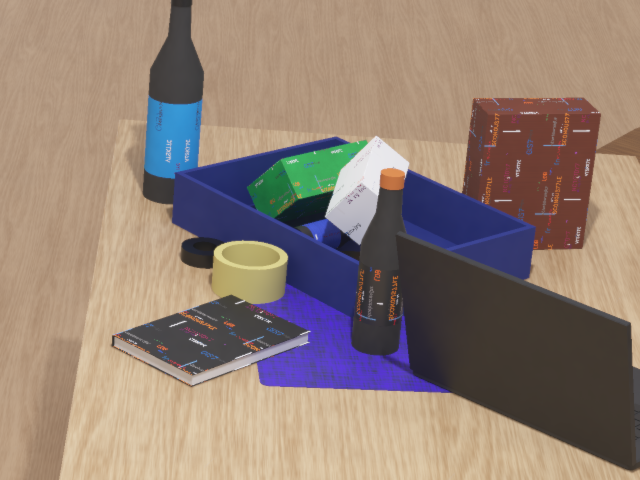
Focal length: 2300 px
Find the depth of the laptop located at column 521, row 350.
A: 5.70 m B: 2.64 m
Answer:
B
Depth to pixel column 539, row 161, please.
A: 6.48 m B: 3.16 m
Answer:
B
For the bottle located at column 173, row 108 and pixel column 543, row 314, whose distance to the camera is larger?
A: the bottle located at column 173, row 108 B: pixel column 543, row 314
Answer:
A
